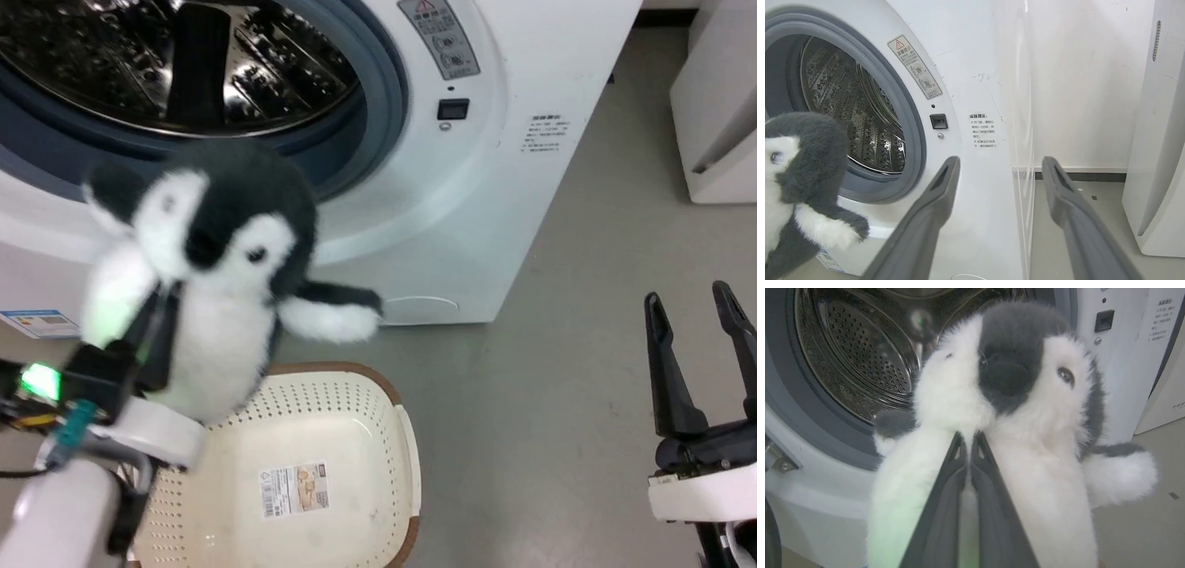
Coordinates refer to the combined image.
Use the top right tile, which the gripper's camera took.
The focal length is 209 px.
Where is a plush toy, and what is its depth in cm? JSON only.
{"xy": [781, 186], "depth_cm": 21.3}
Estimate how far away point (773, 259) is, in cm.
21.4
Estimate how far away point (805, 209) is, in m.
0.227
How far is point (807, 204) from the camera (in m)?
0.228
